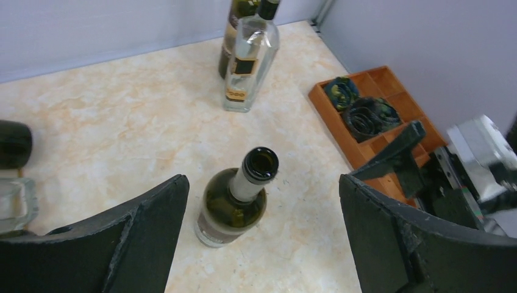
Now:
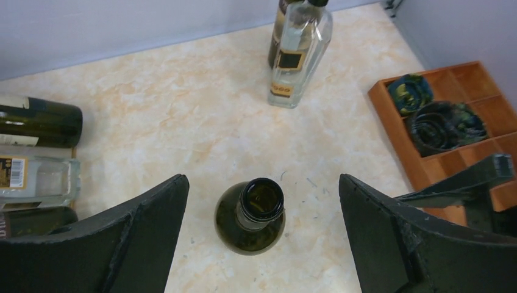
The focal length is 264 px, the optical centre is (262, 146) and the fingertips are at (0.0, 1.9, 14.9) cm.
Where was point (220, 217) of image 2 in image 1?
[210, 204]
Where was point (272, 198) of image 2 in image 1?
[269, 163]
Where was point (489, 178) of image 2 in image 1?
[412, 139]
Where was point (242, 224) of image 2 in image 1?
[237, 198]
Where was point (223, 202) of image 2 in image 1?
[209, 191]
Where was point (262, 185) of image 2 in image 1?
[259, 151]
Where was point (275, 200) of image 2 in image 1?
[271, 164]
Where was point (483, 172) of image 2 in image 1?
[408, 136]
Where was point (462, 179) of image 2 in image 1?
[394, 145]
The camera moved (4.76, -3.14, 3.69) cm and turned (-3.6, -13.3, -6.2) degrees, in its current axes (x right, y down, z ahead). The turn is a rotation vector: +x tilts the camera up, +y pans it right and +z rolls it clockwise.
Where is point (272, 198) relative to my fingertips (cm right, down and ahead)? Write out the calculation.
In image 1: (269, 163)
Lens distortion: small
Corrected for the turn = (269, 163) rotated by (3.6, 13.3, 6.2) degrees = (331, 151)
Disparity in x = 331 - 272 = 59 px
Pixels from centre = 331 - 262 = 69 px
Depth = (focal length × move right - pixels from centre × move ahead) / disparity = (264 × 4.76 - 69 × 3.69) / 59 = (1256.64 - 254.61) / 59 = 1002.03 / 59 = 17.0 cm
Right of the camera = (x - centre x) × depth / focal length = (272 - 262) × 17.0 / 264 = 0.6 cm
Down from the camera = (y - centre y) × depth / focal length = (198 - 146) × 17.0 / 264 = 3.3 cm
Offset = (right, down, depth) - fingertips = (0.6, 3.3, 17.0) - (0.0, 1.9, 14.9) = (0.6, 1.4, 2.1) cm
Between the fingers? no
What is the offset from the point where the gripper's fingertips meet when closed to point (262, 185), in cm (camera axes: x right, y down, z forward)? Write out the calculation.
In image 1: (259, 151)
Lens distortion: small
Corrected for the turn = (259, 151) rotated by (3.6, 13.3, 6.2) degrees = (322, 137)
Disparity in x = 322 - 262 = 60 px
Pixels from centre = 322 - 262 = 60 px
Depth = (focal length × move right - pixels from centre × move ahead) / disparity = (264 × 4.76 - 60 × 3.69) / 60 = (1256.64 - 221.4) / 60 = 1035.24 / 60 = 17.3 cm
Right of the camera = (x - centre x) × depth / focal length = (262 - 262) × 17.3 / 264 = 0.0 cm
Down from the camera = (y - centre y) × depth / focal length = (185 - 146) × 17.3 / 264 = 2.6 cm
Offset = (right, down, depth) - fingertips = (0.0, 2.6, 17.3) - (0.0, 1.9, 14.9) = (0.0, 0.7, 2.4) cm
Between the fingers? no
